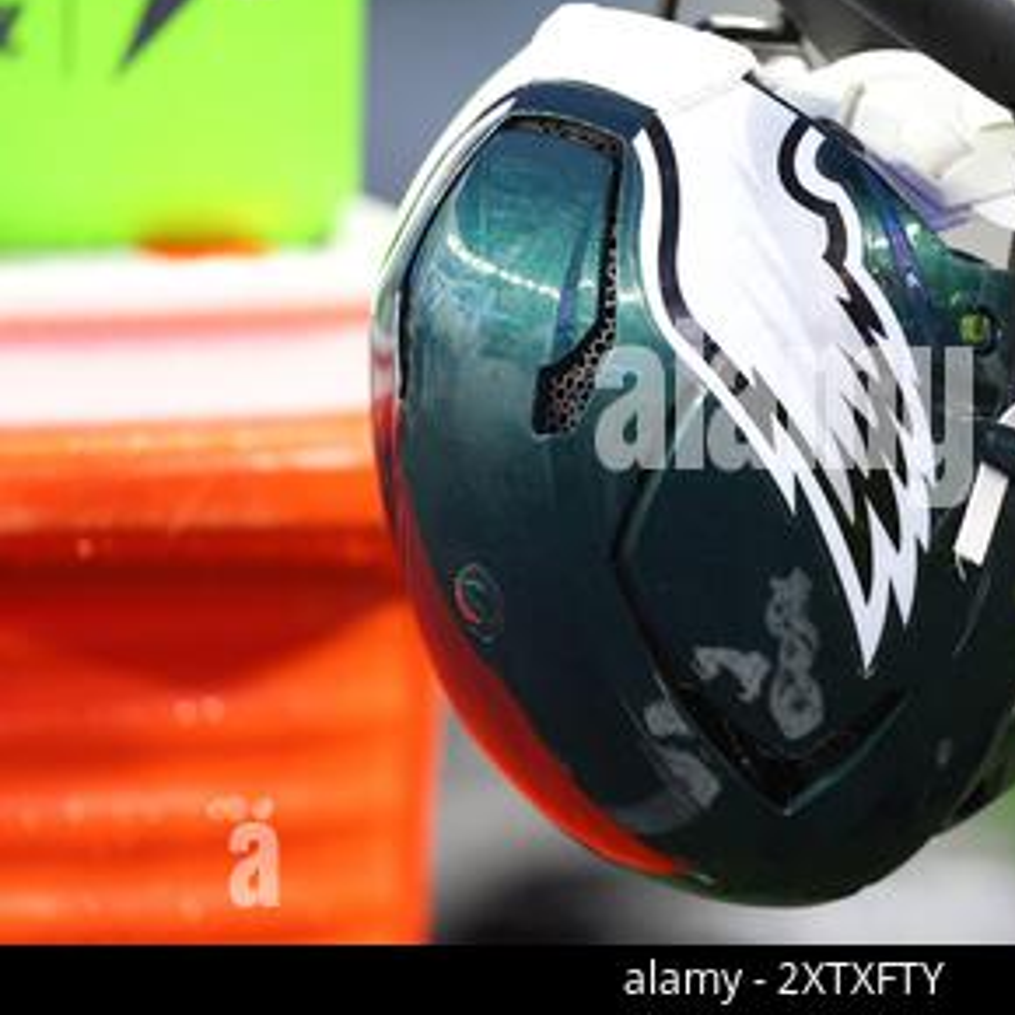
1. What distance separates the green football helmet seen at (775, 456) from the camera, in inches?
approx. 51.6in
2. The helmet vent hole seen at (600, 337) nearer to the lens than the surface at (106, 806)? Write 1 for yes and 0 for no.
1
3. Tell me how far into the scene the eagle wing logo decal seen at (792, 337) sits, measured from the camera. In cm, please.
approx. 131.0cm
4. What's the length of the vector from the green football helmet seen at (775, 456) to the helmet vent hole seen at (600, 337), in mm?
approx. 63mm
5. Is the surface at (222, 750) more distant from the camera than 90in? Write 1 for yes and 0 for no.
0
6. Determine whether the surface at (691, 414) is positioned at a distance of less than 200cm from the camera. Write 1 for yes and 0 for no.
1
